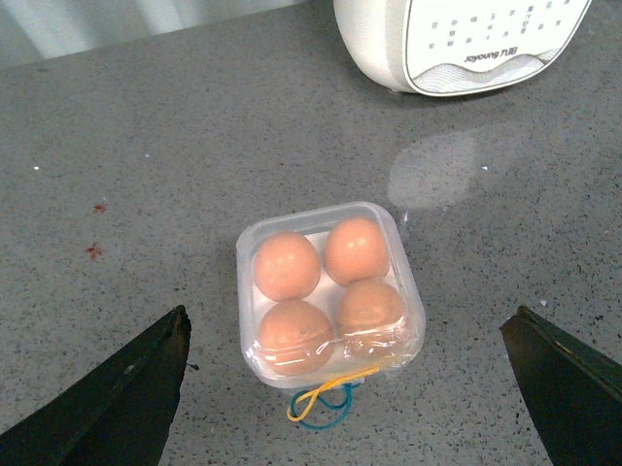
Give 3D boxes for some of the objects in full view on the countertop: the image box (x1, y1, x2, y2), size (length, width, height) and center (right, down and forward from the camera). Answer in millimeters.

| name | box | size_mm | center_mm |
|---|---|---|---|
| clear plastic container | [236, 202, 426, 393] | [96, 93, 64] | [9, 43, 234] |

